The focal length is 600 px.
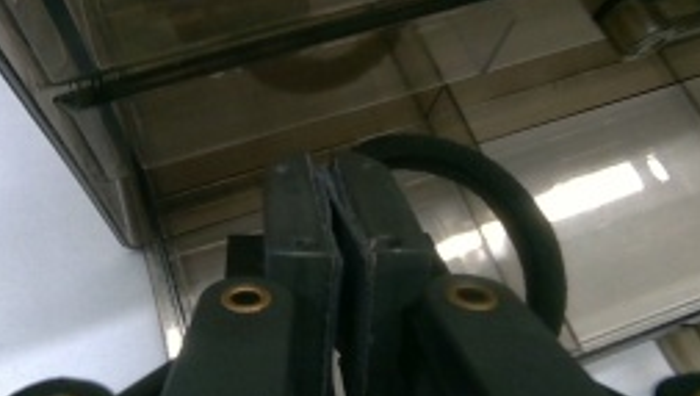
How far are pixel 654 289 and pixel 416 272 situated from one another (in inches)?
4.12

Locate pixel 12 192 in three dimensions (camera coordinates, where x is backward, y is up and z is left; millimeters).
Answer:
(-143, 1, 86)

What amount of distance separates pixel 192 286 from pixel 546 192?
0.305 ft

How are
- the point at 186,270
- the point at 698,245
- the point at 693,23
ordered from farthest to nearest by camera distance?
1. the point at 698,245
2. the point at 186,270
3. the point at 693,23

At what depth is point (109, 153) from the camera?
0.323 ft

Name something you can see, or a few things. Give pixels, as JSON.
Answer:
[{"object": "thin black ring", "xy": [502, 203]}]

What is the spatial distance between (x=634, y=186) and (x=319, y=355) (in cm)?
12.0

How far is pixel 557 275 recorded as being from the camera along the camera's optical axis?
0.317 ft

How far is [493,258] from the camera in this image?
154 mm

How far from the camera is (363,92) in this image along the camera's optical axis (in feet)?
0.360

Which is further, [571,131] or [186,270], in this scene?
[571,131]

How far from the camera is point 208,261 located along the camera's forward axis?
14.3 centimetres

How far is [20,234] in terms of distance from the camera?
139mm

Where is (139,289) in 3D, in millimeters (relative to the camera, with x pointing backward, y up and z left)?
(-139, -22, 50)

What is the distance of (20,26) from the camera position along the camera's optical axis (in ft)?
0.214

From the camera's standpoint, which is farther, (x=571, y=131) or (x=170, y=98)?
(x=571, y=131)

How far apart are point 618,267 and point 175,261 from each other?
0.355 feet

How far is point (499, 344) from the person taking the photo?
0.215 feet
